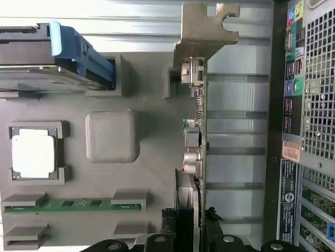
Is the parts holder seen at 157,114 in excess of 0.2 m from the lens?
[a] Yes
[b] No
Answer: a
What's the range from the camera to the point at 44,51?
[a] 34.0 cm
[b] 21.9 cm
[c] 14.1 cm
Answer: c
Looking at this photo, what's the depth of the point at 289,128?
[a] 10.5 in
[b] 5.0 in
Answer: a
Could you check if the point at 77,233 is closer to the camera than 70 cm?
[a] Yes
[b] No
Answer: a
